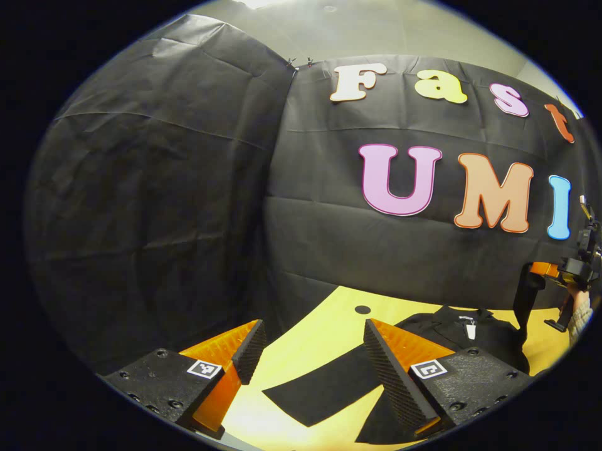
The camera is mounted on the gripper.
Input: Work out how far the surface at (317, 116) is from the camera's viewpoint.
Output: 82 cm
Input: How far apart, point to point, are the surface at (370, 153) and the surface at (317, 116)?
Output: 36 cm
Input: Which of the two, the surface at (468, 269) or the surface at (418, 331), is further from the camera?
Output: the surface at (468, 269)
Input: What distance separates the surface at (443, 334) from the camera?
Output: 35 cm
